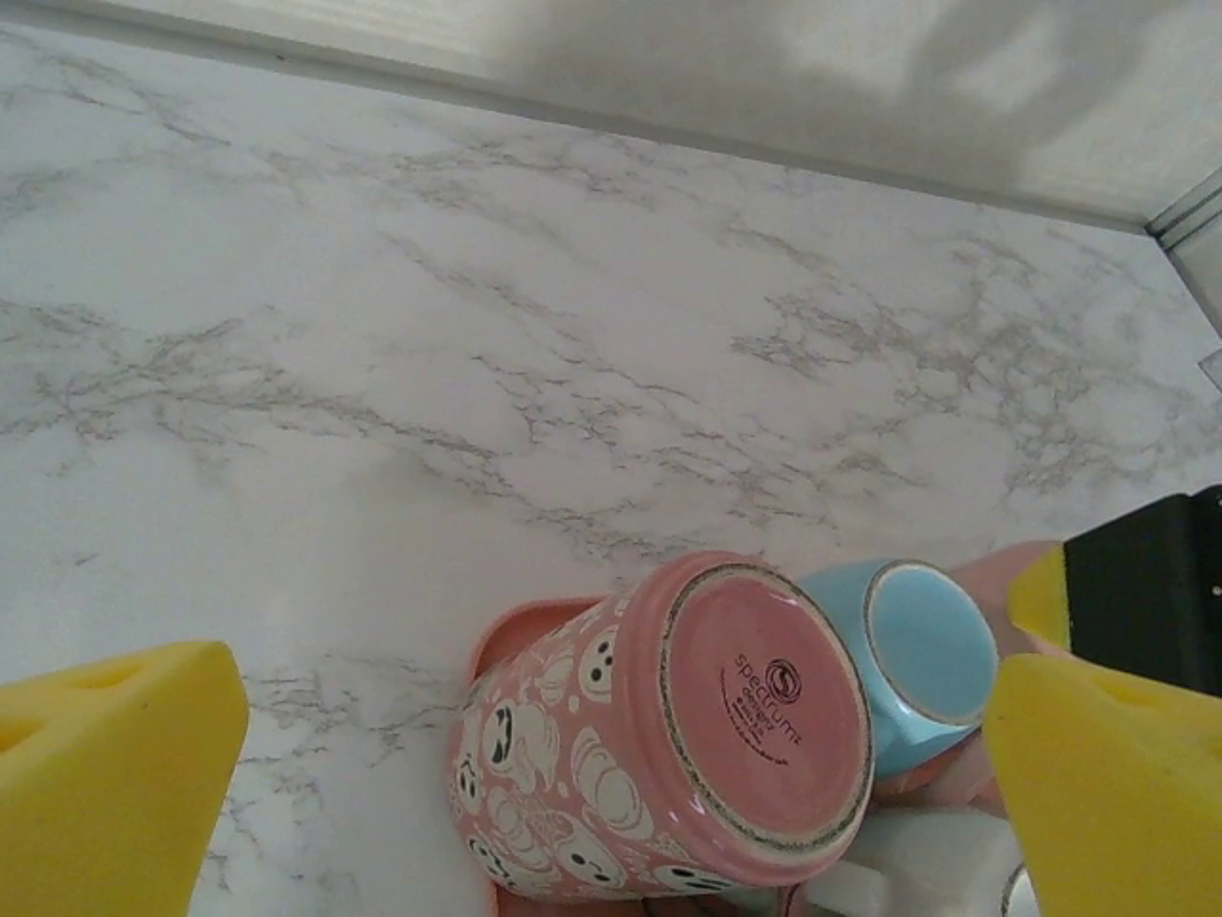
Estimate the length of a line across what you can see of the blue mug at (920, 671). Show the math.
Actual size: about 6.2 cm
Edges: (875, 560), (951, 746)
Size in the image = sqrt((951 - 875)^2 + (746 - 560)^2) = 201 px
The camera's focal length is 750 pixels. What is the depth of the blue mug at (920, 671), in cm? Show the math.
Distance = focal length * actual size / size in the image = 750 * 6.2 / 201 = 23.1 cm
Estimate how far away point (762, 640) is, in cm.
20.6
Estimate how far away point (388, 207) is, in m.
0.390
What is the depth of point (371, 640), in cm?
28.4
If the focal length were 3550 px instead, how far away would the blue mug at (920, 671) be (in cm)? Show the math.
Distance = focal length * actual size / size in the image = 3550 * 6.2 / 201 = 109.5 cm
